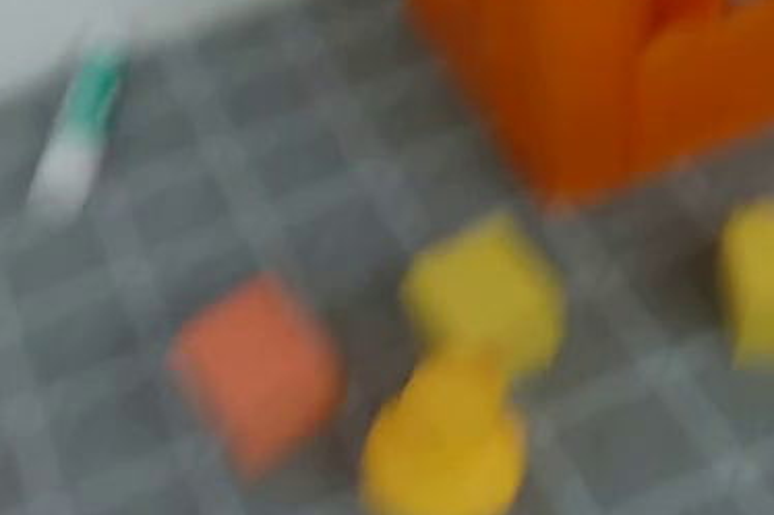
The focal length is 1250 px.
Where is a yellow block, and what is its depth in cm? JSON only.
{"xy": [481, 290], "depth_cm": 41.1}
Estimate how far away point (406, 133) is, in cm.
51.3
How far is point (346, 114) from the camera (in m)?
0.523
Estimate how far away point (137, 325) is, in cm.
46.2
